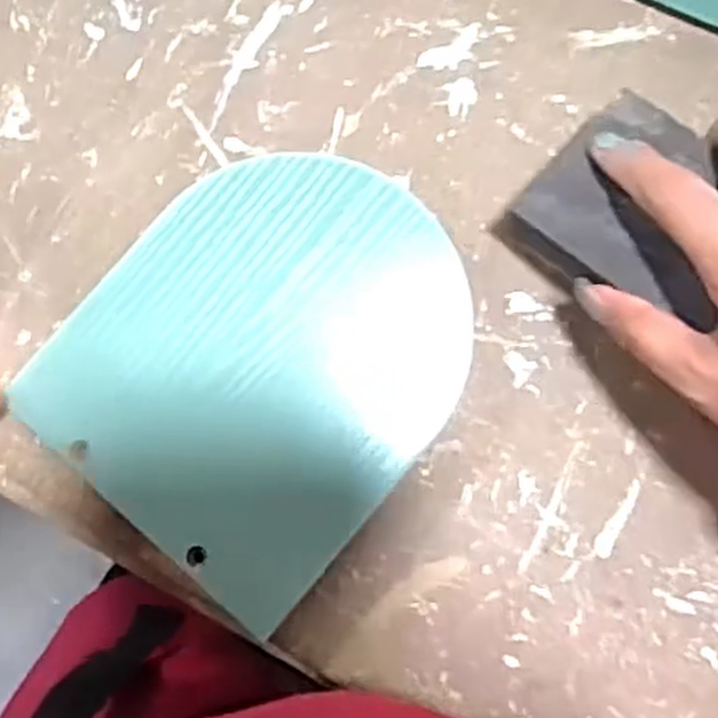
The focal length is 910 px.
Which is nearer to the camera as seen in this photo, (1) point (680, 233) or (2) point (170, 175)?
(1) point (680, 233)

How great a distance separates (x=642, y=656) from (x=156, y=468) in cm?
20.4

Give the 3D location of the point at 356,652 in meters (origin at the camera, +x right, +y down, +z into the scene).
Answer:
(-0.001, 0.115, 0.364)

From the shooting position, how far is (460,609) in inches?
14.46

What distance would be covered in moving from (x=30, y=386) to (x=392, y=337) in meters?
0.15

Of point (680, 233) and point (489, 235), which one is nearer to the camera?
point (680, 233)

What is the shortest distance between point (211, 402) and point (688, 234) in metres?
0.19

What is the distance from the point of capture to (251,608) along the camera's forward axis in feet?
1.17

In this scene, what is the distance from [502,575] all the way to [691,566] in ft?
0.24

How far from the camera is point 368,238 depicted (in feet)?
1.22

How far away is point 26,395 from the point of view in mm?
363

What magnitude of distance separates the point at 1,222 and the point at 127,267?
0.07 meters

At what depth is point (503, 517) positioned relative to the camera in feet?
1.22

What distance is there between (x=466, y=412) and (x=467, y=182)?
0.320ft

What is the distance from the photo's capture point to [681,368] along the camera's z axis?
311 mm

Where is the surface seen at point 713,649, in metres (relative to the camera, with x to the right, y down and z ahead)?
(0.137, 0.112, 0.366)

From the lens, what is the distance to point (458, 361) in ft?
1.20

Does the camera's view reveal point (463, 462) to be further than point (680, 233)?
Yes

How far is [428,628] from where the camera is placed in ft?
1.20

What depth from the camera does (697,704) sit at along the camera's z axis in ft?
1.19

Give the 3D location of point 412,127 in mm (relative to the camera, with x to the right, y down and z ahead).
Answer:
(23, -100, 388)
